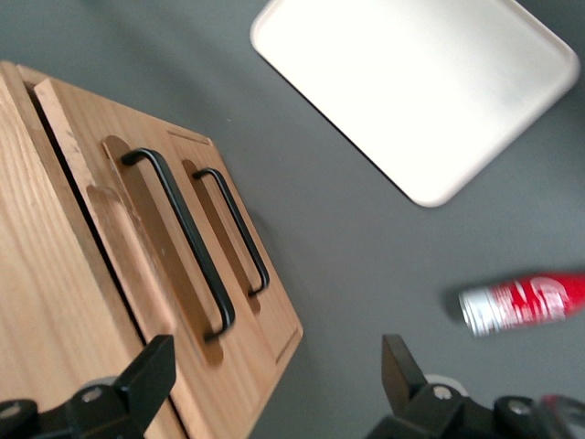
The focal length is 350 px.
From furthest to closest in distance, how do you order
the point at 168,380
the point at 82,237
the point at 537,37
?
the point at 537,37 > the point at 82,237 > the point at 168,380

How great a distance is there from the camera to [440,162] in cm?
48.1

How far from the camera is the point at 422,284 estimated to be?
49.9 centimetres

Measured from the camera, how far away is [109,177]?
268mm

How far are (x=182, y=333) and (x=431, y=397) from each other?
0.686 ft

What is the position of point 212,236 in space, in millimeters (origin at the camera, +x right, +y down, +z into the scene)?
(-93, 18, 392)

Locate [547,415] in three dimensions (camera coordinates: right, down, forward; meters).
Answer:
(0.062, 0.049, 0.087)

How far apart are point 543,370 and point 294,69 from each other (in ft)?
1.786

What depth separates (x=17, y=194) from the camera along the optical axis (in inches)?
9.37

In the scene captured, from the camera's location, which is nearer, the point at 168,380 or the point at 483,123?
the point at 168,380

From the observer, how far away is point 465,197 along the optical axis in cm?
47.8

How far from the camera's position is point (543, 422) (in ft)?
0.275

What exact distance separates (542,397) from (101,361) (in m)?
0.546

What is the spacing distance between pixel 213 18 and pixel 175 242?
401mm

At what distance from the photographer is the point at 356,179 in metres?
0.508

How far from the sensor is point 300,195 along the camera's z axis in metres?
0.527

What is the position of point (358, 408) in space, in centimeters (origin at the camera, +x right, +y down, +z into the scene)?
(9.5, 28.7, 53.3)

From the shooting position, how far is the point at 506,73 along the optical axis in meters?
0.455

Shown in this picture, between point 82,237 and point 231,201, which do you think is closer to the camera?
point 82,237

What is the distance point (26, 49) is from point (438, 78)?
27.05 inches

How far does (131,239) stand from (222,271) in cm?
12.9

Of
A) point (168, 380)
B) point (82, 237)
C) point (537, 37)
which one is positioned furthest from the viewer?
point (537, 37)

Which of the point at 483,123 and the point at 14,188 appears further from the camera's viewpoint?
the point at 483,123
